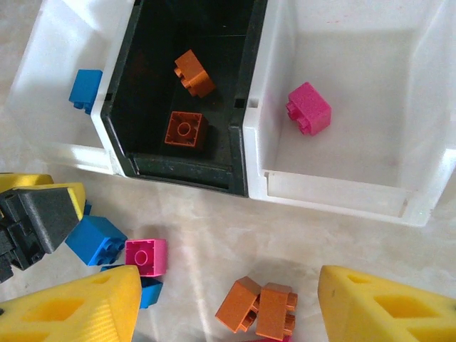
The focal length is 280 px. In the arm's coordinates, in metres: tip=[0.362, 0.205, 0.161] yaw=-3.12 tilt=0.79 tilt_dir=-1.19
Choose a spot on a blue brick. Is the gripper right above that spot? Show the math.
Blue brick: pixel (85, 89)
Going straight down, the gripper lands at: (289, 263)
Error right in the picture ≈ -0.201 m
Error up in the picture ≈ 0.179 m
Picture right, in the arm's axes = (cos(yaw), sin(yaw)) = (cos(-3.12), sin(-3.12)) = (-1.000, -0.022)
Picture up, in the arm's axes = (-sin(yaw), cos(yaw)) = (0.022, -1.000)
Move = error right × picture right + error up × picture up = -0.201 × (-1.000, -0.022) + 0.179 × (0.022, -1.000) = (0.205, -0.175) m
Target = tip + move = (0.362, 0.205) + (0.205, -0.175) = (0.567, 0.030) m
Distance to move = √(0.205² + (-0.175)²) = 0.270 m
Lined up (within 0.02 m)? 0.270 ≥ 0.02, so no
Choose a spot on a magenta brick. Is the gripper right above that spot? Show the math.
Magenta brick: pixel (308, 107)
Going straight down, the gripper lands at: (289, 263)
Error right in the picture ≈ 0.027 m
Error up in the picture ≈ 0.117 m
Picture right, in the arm's axes = (cos(yaw), sin(yaw)) = (cos(-3.12), sin(-3.12)) = (-1.000, -0.022)
Picture up, in the arm's axes = (-sin(yaw), cos(yaw)) = (0.022, -1.000)
Move = error right × picture right + error up × picture up = 0.027 × (-1.000, -0.022) + 0.117 × (0.022, -1.000) = (-0.024, -0.118) m
Target = tip + move = (0.362, 0.205) + (-0.024, -0.118) = (0.338, 0.087) m
Distance to move = √((-0.024)² + (-0.118)²) = 0.120 m
Lined up (within 0.02 m)? 0.120 ≥ 0.02, so no
